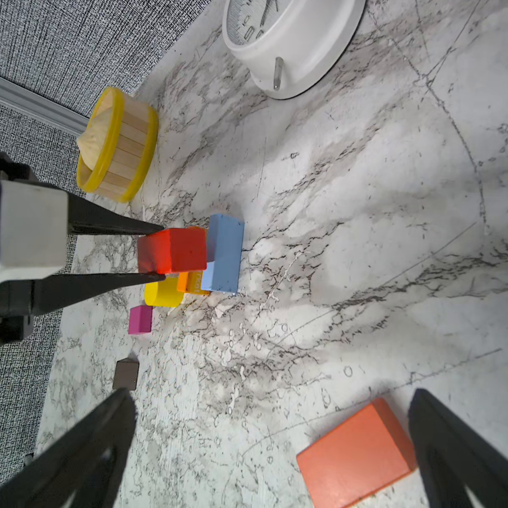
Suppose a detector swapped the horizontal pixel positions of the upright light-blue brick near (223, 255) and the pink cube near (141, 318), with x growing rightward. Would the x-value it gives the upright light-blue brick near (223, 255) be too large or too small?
too small
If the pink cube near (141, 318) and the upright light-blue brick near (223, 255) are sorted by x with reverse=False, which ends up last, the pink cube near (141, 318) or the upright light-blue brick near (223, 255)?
the upright light-blue brick
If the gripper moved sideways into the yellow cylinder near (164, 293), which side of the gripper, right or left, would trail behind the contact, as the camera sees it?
right
